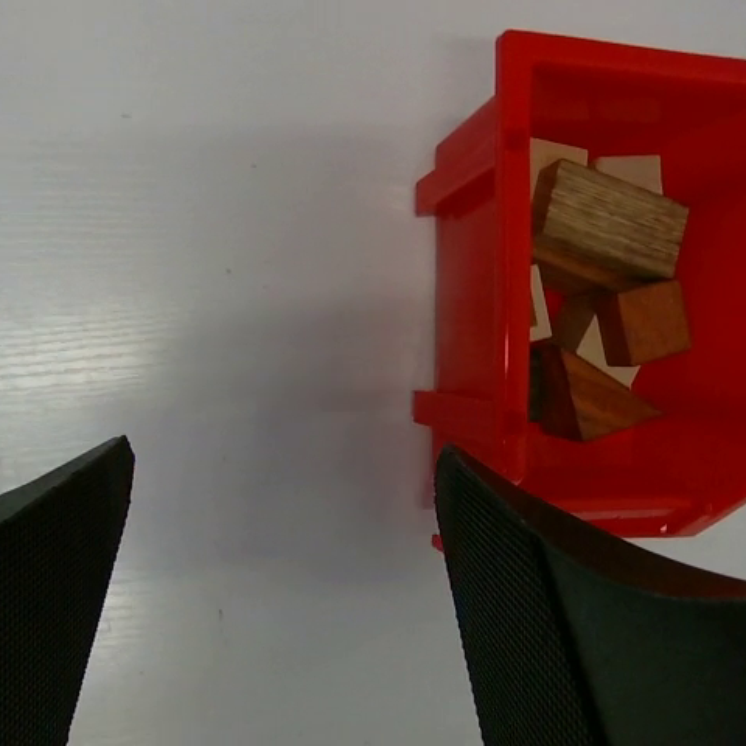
**Question:** If the dark brown block @ column 642, row 319 were shoved to the right across the picture, would it head toward the middle or the edge?
**Answer:** the edge

**Question:** Going to the dark brown block @ column 642, row 319 and then back again, does the gripper move rightward first, in the camera's view?
**Answer:** yes

